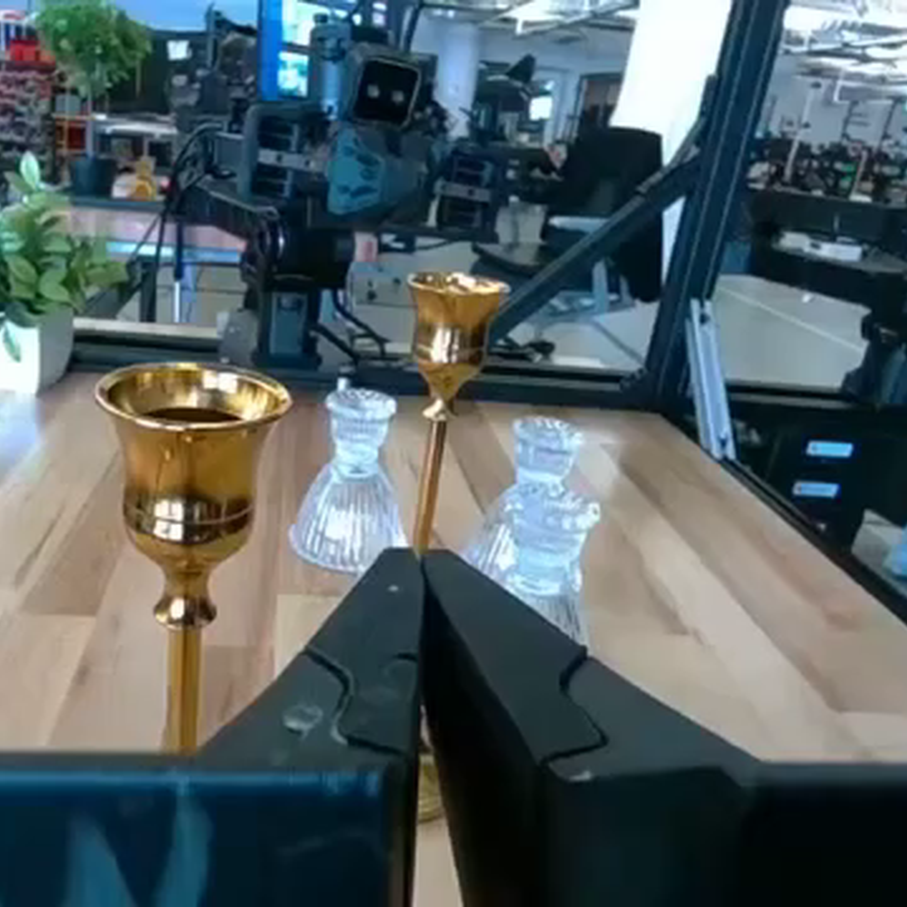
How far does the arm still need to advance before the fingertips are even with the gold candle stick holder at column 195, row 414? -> Roughly 4.3 centimeters
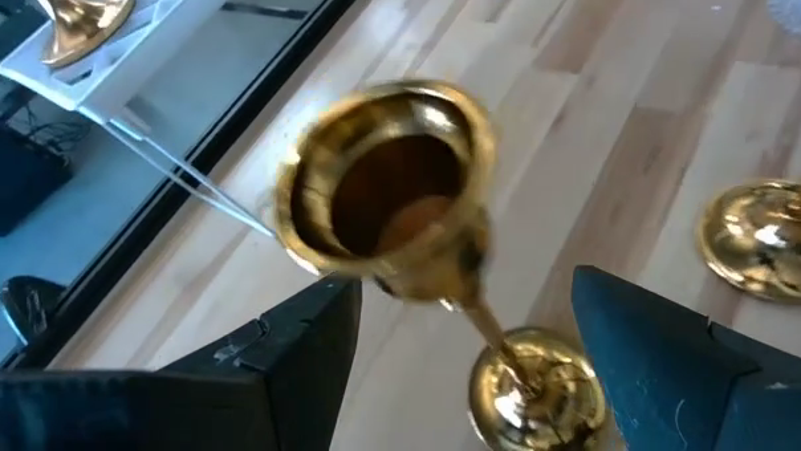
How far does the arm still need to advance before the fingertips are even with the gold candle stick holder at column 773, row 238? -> Roughly 9.0 centimeters
